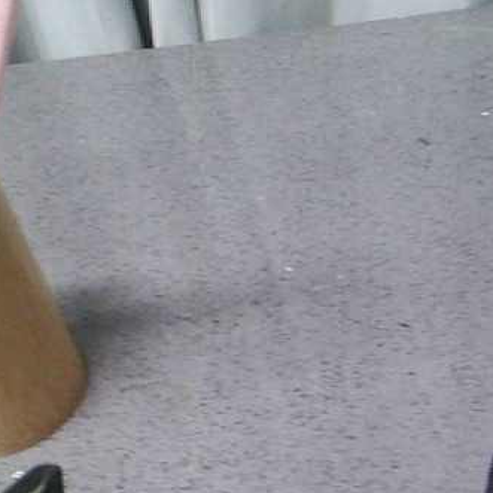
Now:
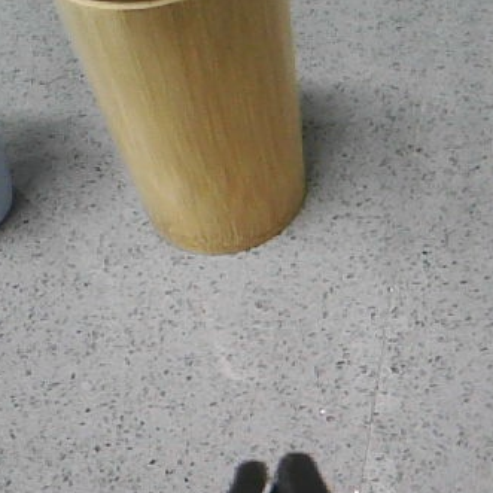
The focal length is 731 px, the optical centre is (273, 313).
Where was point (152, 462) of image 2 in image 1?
out of view
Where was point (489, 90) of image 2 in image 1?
[236, 259]
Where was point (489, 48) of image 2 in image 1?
[231, 226]
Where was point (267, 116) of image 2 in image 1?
[31, 322]
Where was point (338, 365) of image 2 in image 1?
out of view
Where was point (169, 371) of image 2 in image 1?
out of view
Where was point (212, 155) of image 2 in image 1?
out of view
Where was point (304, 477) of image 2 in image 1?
on the gripper
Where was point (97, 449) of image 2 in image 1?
out of view
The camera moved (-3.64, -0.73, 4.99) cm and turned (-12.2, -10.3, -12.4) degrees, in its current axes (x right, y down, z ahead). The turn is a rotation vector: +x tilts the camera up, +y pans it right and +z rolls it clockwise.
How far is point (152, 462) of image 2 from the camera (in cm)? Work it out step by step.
In image 1: out of view, so can't triangulate
Depth by eye ≈ 28.5 cm
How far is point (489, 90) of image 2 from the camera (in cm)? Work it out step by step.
In image 1: (236, 259)
Lens distortion: small
With the camera's turn undone = (236, 259) rotated by (12.2, 10.3, 12.4) degrees = (399, 105)
Disparity in x = 399 - 489 = -90 px
Pixels from centre = 399 - 273 = 126 px
Depth = (focal length × move right - pixels from centre × move ahead) / disparity = (731 × (-3.64) - 126 × 4.99) / (-90) = (-2660.84 - 628.74) / (-90) = -3289.58 / (-90) = 36.6 cm
